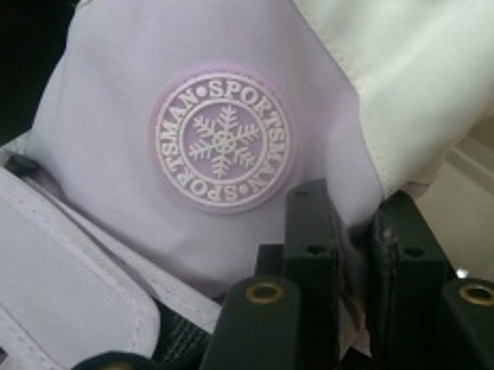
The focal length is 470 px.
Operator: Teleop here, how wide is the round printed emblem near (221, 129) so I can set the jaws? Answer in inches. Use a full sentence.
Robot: The round printed emblem near (221, 129) is approximately 1in in width.
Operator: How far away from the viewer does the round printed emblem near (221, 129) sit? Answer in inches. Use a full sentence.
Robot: The camera is separated from the round printed emblem near (221, 129) by 3in.
